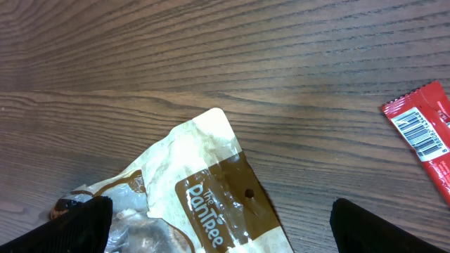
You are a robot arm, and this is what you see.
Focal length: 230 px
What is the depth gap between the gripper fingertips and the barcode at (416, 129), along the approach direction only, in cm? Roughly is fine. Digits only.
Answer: 6
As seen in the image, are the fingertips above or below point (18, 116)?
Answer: Below
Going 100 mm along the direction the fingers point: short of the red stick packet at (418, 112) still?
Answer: No
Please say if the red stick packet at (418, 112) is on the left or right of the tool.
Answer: right
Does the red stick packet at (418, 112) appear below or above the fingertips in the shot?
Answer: Above
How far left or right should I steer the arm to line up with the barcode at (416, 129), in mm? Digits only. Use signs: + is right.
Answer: 127
